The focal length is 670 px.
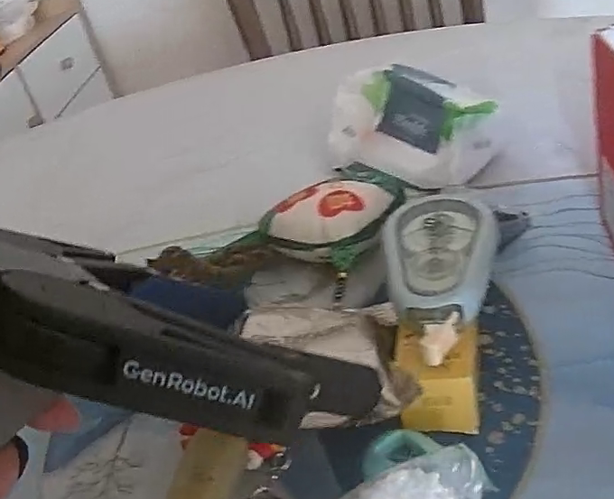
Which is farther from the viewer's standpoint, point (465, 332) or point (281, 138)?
point (281, 138)

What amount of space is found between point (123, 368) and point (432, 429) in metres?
0.146

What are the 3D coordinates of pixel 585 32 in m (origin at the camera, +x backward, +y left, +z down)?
(-0.551, -0.241, -0.206)

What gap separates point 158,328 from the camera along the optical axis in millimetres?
165

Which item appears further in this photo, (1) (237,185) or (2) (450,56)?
(2) (450,56)

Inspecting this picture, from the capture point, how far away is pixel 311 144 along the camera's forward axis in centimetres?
49.1

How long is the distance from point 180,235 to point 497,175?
0.676ft

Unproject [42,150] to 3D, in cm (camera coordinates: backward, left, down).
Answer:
(-67.5, 28.0, -11.5)

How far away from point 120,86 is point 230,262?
3.826ft

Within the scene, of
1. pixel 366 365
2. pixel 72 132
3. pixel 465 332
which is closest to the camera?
pixel 366 365

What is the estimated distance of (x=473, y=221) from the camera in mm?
294

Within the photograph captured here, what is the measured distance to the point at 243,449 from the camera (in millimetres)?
262

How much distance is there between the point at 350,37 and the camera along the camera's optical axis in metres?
1.247

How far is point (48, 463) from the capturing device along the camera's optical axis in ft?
1.025

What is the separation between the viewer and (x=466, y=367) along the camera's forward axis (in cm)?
24.4

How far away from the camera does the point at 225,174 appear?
0.492m

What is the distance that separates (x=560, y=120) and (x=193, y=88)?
0.374 meters

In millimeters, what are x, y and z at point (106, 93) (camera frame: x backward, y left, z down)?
(-1358, 424, -342)

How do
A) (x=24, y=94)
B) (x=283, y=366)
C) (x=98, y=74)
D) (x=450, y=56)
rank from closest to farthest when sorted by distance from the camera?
(x=283, y=366)
(x=450, y=56)
(x=24, y=94)
(x=98, y=74)

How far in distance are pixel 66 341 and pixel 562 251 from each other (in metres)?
0.258

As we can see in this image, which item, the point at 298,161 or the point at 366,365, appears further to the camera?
the point at 298,161

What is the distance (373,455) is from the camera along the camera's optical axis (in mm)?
241
